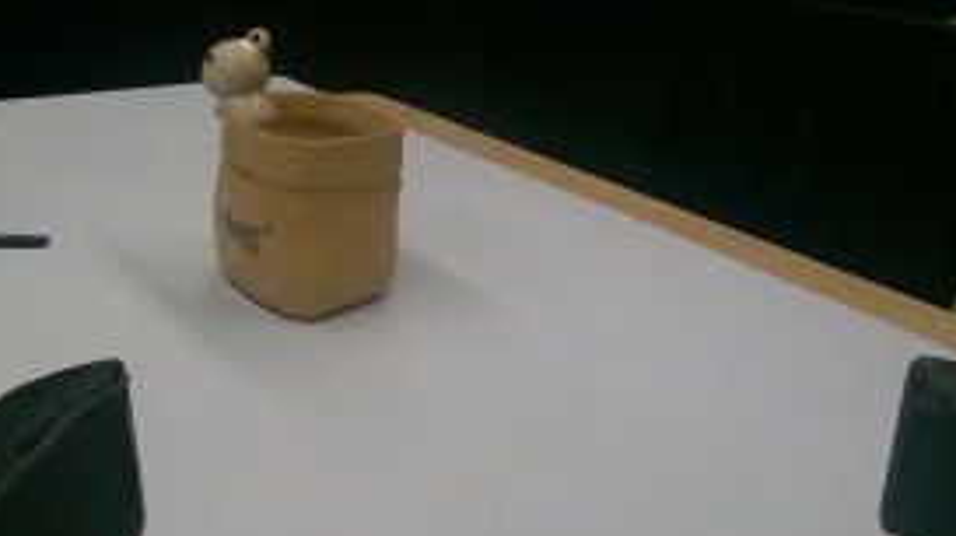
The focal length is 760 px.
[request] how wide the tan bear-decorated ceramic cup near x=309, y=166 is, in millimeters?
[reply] That'd be about 76 millimeters.
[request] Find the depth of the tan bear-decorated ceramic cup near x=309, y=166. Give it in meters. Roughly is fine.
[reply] Close to 0.29 meters.
